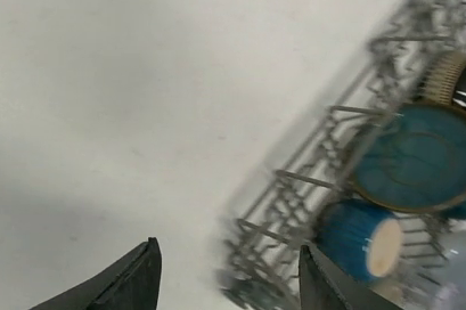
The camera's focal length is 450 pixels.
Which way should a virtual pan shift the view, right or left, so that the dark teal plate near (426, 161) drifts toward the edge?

Left

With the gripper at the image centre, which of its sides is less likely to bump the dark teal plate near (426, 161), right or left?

Left

